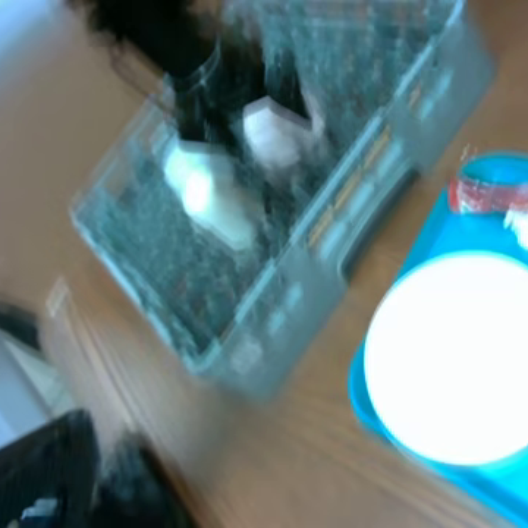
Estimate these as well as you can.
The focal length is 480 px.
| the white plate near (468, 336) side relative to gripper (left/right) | right |
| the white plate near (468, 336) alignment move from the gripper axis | 13.2 cm to the right and 17.3 cm down |
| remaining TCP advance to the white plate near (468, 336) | 30.0 cm |
